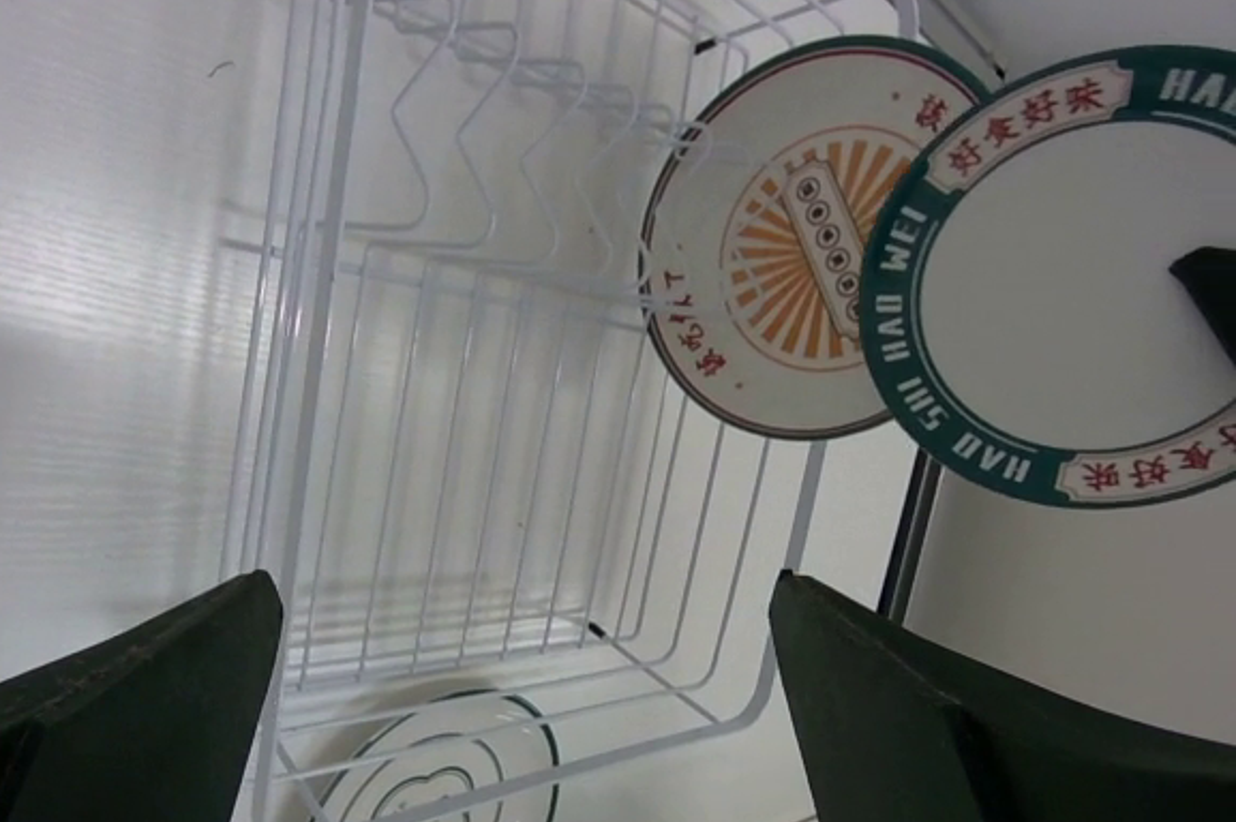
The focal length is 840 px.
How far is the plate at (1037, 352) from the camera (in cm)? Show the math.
Actual size ≈ 17.5 cm
Opposite edges: (1048, 69), (1048, 504)
Apparent size = 504 - 69 = 435 px
Distance from the camera = focal length * actual size / apparent size = 840 * 17.5 / 435 = 33.8 cm
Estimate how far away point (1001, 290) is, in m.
0.351
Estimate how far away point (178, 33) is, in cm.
31.0
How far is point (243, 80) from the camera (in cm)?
32.8
